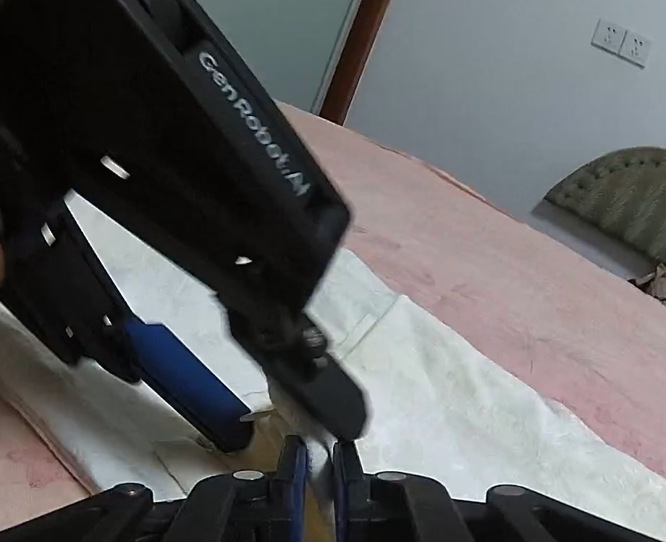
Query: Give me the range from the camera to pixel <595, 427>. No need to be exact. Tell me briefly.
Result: Looking through the camera, pixel <595, 427> is about 12 inches away.
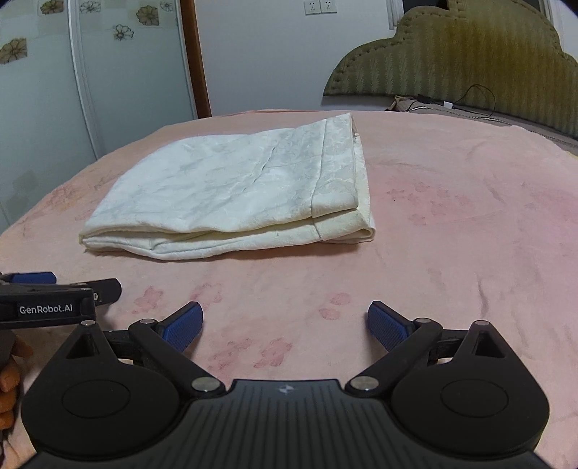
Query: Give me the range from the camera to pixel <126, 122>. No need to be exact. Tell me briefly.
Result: Looking through the camera, pixel <126, 122> is about 38 inches away.
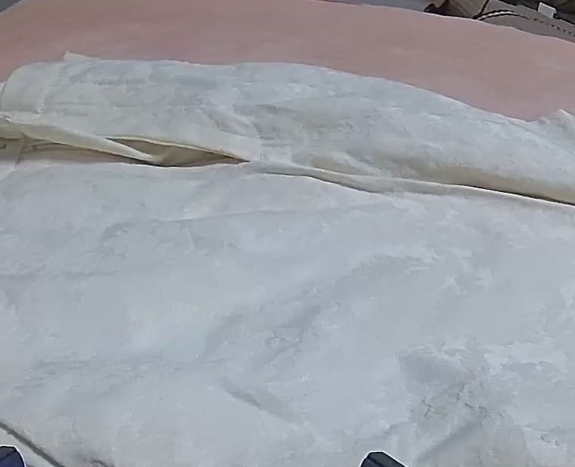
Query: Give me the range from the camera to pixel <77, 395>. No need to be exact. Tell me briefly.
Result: Looking through the camera, pixel <77, 395> is about 7 inches away.
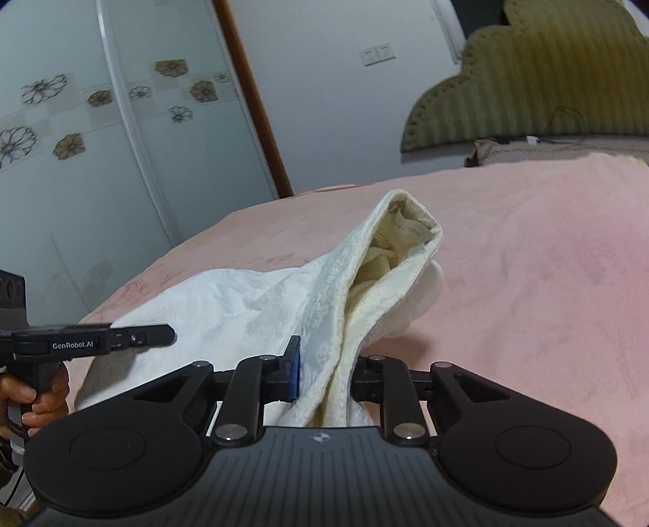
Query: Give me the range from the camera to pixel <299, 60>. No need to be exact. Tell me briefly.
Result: Looking through the camera, pixel <299, 60> is about 55 inches away.
